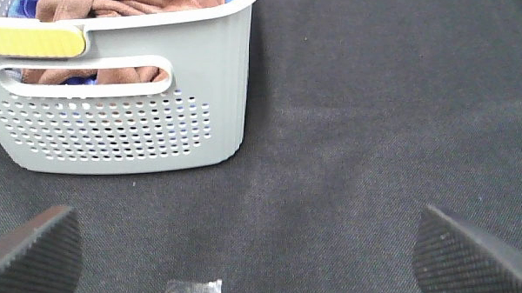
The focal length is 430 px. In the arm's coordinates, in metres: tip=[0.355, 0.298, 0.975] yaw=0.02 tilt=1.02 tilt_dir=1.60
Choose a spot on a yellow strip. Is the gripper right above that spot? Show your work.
Yellow strip: pixel (25, 39)
Going straight down, the gripper lands: below the picture
Offset right in the picture ~ -0.139 m
Offset up in the picture ~ 0.157 m
Picture right, in the arm's axes = (cos(yaw), sin(yaw)) = (cos(0.02), sin(0.02)) = (1.000, 0.020)
Picture up, in the arm's axes = (-sin(yaw), cos(yaw)) = (-0.020, 1.000)
Move = offset right * picture right + offset up * picture up = -0.139 * (1.000, 0.020) + 0.157 * (-0.020, 1.000) = (-0.142, 0.154) m
New position = tip + move = (0.355, 0.298) + (-0.142, 0.154) = (0.213, 0.452) m
Distance to move = sqrt((-0.142)**2 + 0.154**2) = 0.209 m
Lined up (within 0.02 m)? 0.209 >= 0.02, so no
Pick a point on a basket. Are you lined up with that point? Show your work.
Basket: pixel (221, 65)
Going straight down, the gripper lands: below the picture
Offset right in the picture ~ -0.020 m
Offset up in the picture ~ 0.183 m
Picture right, in the arm's axes = (cos(yaw), sin(yaw)) = (cos(0.02), sin(0.02)) = (1.000, 0.020)
Picture up, in the arm's axes = (-sin(yaw), cos(yaw)) = (-0.020, 1.000)
Move = offset right * picture right + offset up * picture up = -0.020 * (1.000, 0.020) + 0.183 * (-0.020, 1.000) = (-0.024, 0.183) m
New position = tip + move = (0.355, 0.298) + (-0.024, 0.183) = (0.331, 0.481) m
Distance to move = sqrt((-0.024)**2 + 0.183**2) = 0.185 m
Lined up (within 0.02 m)? 0.185 >= 0.02, so no
